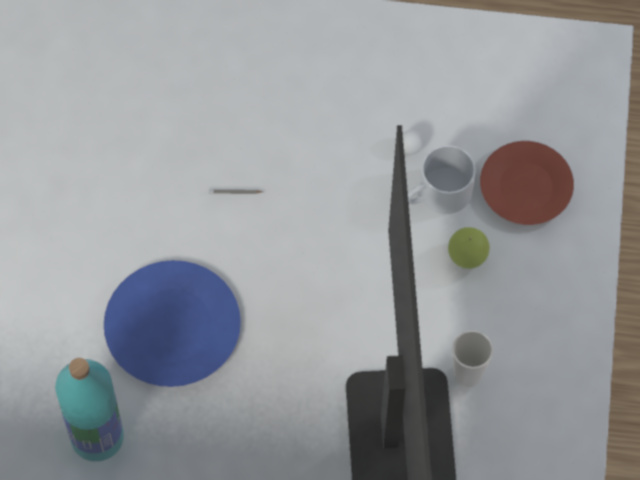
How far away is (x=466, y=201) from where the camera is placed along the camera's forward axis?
144.18 inches

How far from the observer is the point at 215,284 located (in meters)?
3.601

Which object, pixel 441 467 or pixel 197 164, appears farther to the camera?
pixel 197 164

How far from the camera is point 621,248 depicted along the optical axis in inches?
172.45

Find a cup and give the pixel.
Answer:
(471, 357)

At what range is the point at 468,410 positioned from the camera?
3523 millimetres

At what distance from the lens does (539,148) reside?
3.710 meters

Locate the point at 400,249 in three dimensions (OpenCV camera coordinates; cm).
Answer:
(12.1, 1.4, 321.7)

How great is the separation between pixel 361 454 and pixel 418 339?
0.514m

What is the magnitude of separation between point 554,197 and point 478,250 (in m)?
0.194

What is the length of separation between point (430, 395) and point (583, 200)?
45.4 cm

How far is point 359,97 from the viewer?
3.768 m

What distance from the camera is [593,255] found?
364.2cm

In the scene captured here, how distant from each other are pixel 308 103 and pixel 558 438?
2.450 feet

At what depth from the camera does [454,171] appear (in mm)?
3703

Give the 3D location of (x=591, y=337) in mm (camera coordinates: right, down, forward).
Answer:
(455, 163, 3579)

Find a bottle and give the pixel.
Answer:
(90, 409)
